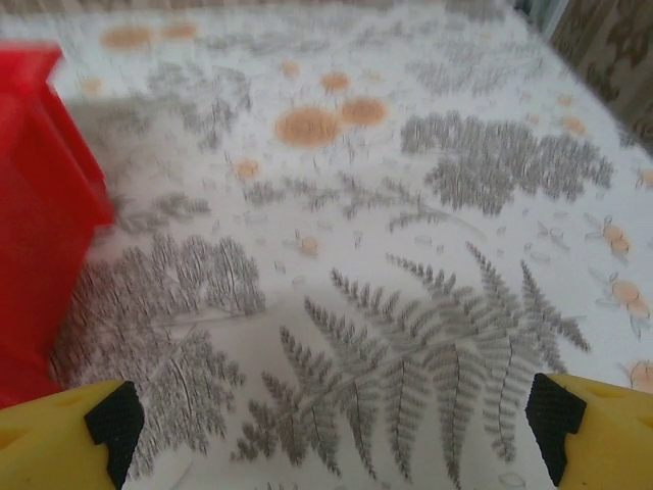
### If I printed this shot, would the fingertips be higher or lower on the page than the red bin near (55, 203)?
lower

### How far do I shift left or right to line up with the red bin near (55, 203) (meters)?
left: 0.111 meters

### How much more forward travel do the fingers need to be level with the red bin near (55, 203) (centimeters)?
approximately 8.2 centimeters

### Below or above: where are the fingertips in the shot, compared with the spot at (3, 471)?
above

